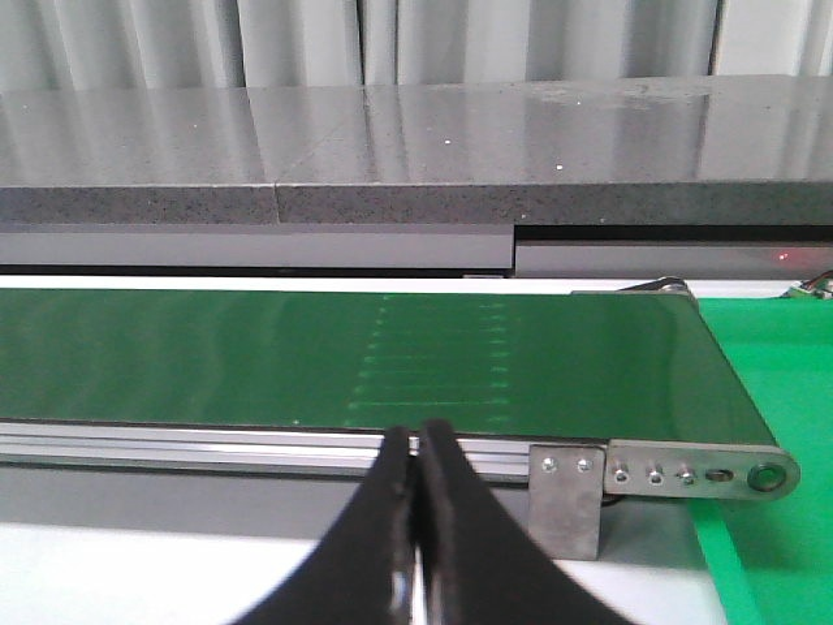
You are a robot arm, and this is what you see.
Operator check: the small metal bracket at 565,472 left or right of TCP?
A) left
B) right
B
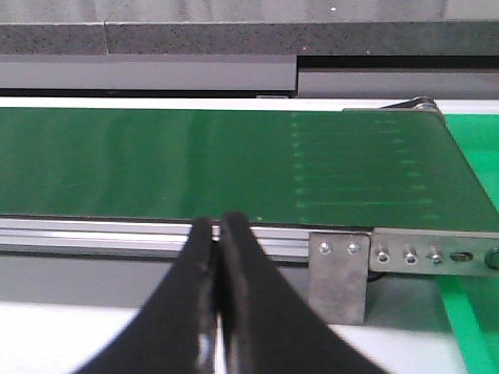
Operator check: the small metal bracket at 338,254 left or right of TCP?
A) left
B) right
B
